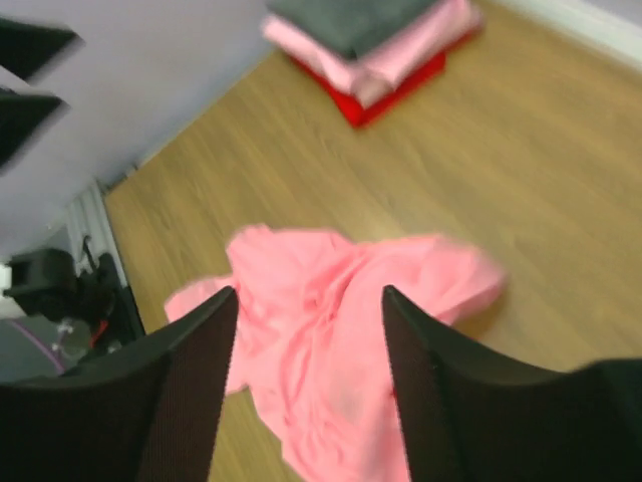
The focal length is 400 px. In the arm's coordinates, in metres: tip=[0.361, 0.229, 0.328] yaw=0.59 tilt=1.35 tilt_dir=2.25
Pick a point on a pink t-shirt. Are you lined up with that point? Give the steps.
Pink t-shirt: at (341, 321)
Spot straight below the gripper: (424, 385)
Error right in the picture: about -0.079 m
Error up in the picture: about 0.069 m
Picture right, in the arm's axes = (cos(yaw), sin(yaw)) = (cos(0.59), sin(0.59)) = (0.831, 0.556)
Picture up, in the arm's axes = (-sin(yaw), cos(yaw)) = (-0.556, 0.831)
Move = error right * picture right + error up * picture up = -0.079 * (0.831, 0.556) + 0.069 * (-0.556, 0.831) = (-0.104, 0.013) m
Target = tip + move = (0.361, 0.229) + (-0.104, 0.013) = (0.257, 0.242) m
Length of the move = sqrt((-0.104)^2 + 0.013^2) = 0.105 m
Lined up (within 0.02 m)? 0.105 >= 0.02, so no
